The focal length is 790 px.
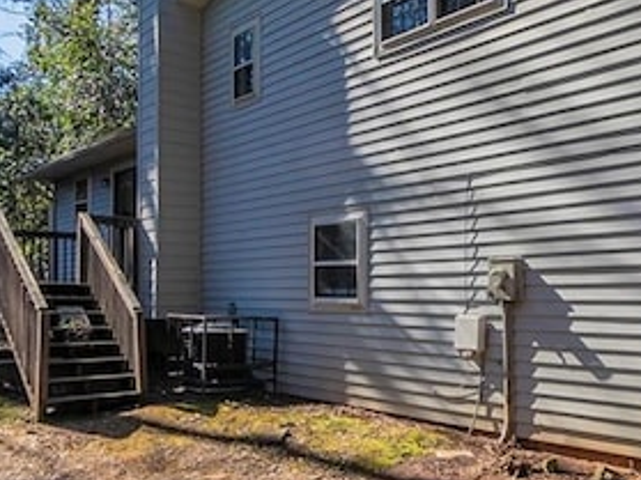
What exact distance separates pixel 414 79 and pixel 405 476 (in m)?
3.57

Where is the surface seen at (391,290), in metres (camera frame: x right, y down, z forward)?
(0.71, 0.48, 7.74)

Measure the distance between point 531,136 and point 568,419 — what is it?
2.17 meters

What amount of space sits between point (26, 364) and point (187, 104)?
4.15m

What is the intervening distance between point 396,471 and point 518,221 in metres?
2.10

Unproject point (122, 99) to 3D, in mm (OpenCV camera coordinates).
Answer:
(-4249, -3147, 18398)

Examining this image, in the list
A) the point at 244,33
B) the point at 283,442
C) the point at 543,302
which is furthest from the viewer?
the point at 244,33

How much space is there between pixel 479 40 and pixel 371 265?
256 centimetres

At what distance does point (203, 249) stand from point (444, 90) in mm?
5260

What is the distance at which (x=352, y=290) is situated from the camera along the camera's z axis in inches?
329

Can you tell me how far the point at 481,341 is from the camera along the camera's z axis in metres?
6.51

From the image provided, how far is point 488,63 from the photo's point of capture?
651 cm

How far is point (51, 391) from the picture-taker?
886 centimetres

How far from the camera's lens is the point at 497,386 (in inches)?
255

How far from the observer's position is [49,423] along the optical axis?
8.35 metres

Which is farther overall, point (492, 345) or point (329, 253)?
point (329, 253)

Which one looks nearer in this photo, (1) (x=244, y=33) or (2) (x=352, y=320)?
(2) (x=352, y=320)

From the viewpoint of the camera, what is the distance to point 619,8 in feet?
17.5

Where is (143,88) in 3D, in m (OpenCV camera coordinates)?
(-2.44, -2.18, 11.75)

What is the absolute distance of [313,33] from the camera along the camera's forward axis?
9069 millimetres

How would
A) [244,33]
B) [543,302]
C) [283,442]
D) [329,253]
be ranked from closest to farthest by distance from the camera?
1. [543,302]
2. [283,442]
3. [329,253]
4. [244,33]

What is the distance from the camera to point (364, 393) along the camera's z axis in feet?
26.7
